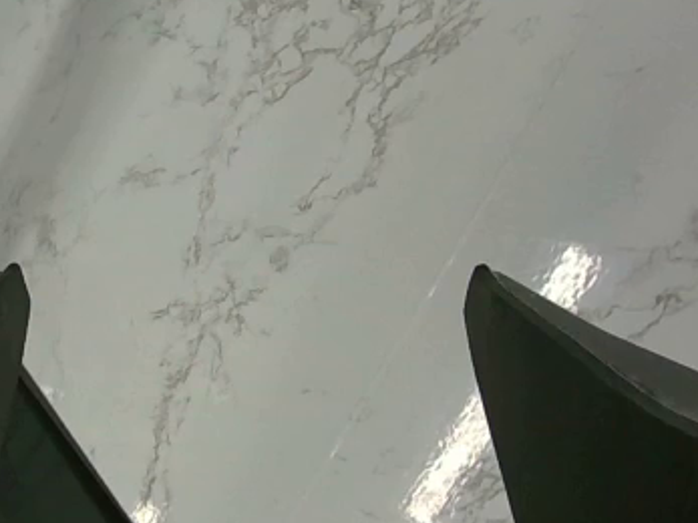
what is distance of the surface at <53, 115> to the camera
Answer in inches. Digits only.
20.9

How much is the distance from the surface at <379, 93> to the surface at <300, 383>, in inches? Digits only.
5.7

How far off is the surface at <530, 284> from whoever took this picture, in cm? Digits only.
33.4

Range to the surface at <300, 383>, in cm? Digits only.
38.7

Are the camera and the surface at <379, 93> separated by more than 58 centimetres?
Nope.

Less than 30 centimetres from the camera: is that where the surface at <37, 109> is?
Nope.

